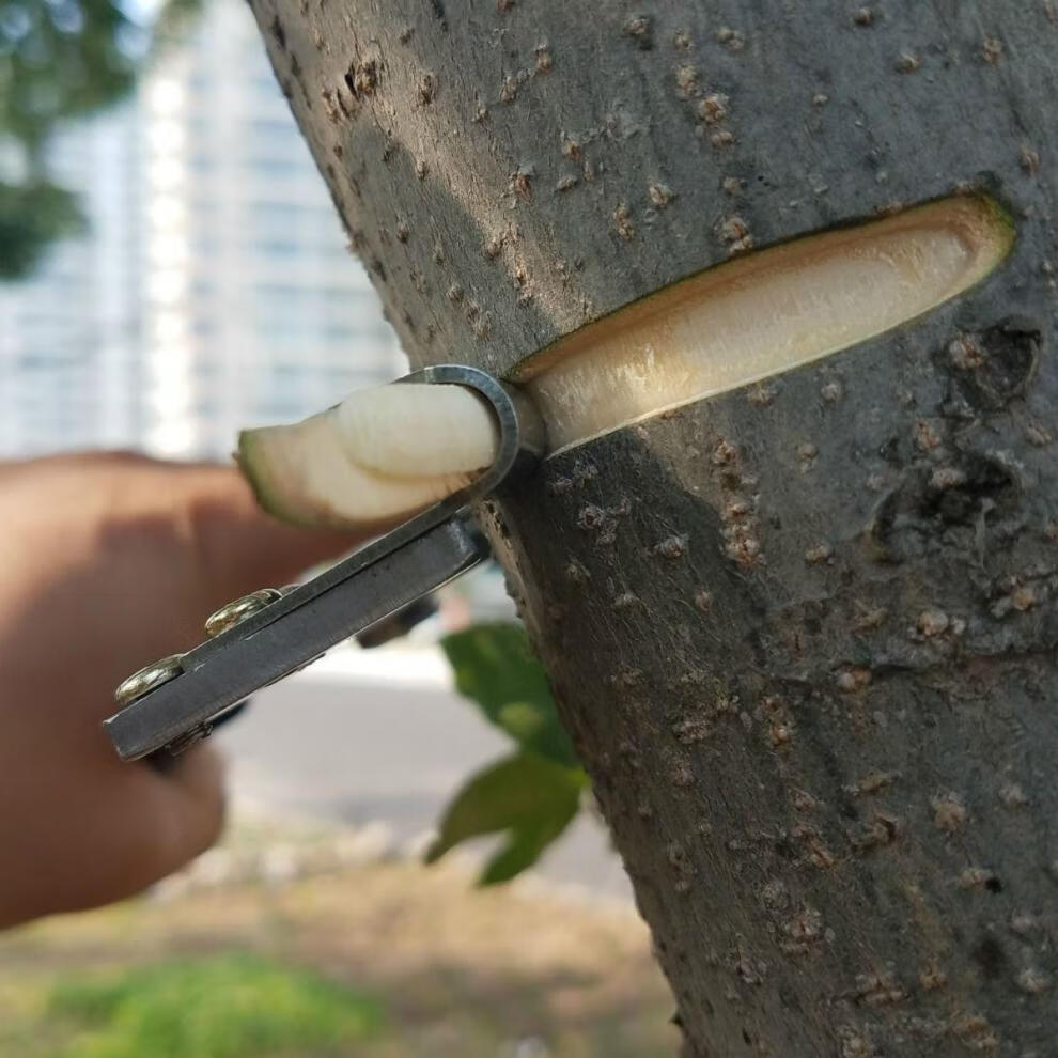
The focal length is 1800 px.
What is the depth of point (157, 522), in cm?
33.8
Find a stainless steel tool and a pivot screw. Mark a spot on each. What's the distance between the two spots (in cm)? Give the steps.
Stainless steel tool: pixel (322, 598), depth ≈ 23.2 cm
Pivot screw: pixel (240, 610), depth ≈ 24.4 cm
Difference across the image ≈ 1.2 cm
Depth difference = 24.4 − 23.2 = 1.2 cm
Distance = √(difference across the image² + depth difference²) = √(1.2² + 1.2²) = 1.7 cm
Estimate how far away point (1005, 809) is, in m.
0.211
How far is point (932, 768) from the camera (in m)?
0.213
